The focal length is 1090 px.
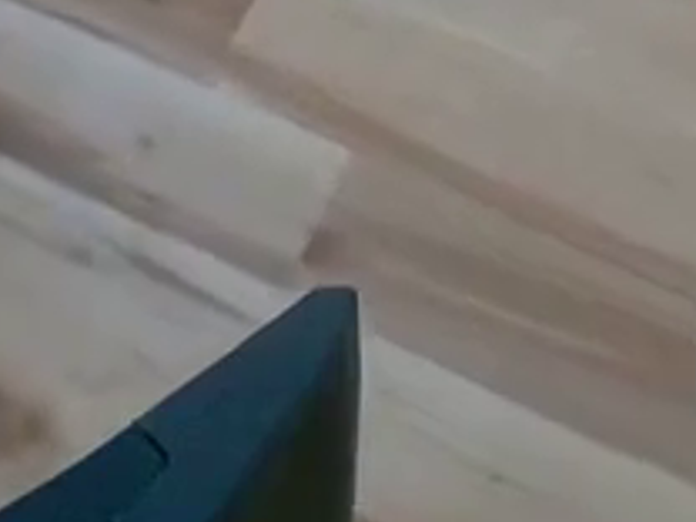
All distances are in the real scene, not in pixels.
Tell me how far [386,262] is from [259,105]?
6.1 centimetres

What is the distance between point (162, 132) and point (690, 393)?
16.7 cm

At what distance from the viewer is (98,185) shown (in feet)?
1.063

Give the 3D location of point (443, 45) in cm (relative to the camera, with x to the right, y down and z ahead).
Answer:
(2.9, -6.4, 31.5)

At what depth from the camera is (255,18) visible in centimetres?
32.6

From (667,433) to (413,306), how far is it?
0.076 meters

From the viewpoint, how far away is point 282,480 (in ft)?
0.243

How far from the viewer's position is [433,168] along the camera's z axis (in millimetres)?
308

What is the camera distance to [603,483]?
0.284 m

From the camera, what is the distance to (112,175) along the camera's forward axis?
1.063ft

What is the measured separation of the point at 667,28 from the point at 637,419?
11.2cm

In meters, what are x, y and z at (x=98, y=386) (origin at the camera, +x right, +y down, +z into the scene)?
(-0.068, 0.034, 0.312)

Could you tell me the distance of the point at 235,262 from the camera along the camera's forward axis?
312 mm

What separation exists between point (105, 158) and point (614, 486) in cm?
17.1

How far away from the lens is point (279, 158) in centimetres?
31.6

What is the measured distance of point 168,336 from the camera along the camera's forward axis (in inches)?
12.27

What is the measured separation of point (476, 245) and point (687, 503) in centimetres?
8.7

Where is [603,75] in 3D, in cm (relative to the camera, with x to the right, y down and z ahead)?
(7.4, -5.4, 30.5)
